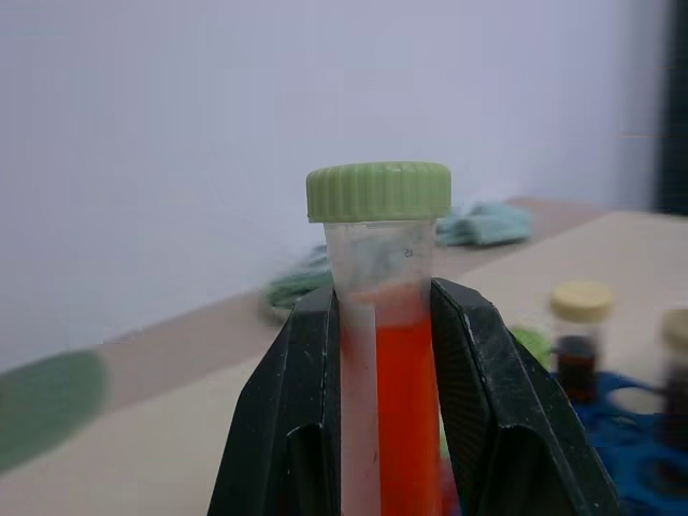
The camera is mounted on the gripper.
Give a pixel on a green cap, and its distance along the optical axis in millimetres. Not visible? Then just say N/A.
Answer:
(378,192), 84 mm
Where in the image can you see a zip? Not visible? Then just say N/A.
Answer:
N/A
